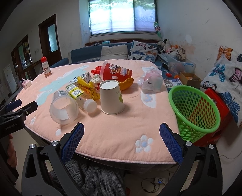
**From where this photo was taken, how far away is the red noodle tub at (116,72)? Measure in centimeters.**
33.6 centimeters.

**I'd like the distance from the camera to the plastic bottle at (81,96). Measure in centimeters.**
26.6 centimeters or so.

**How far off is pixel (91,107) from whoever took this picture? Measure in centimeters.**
The camera is 25.7 centimeters from pixel (91,107).

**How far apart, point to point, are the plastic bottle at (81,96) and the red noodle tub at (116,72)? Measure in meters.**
Roughly 0.153 meters.

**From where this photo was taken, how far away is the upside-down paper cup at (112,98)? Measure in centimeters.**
The upside-down paper cup at (112,98) sits about 24.2 centimeters away.

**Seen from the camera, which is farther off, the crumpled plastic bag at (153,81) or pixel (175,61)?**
Pixel (175,61), I'd say.

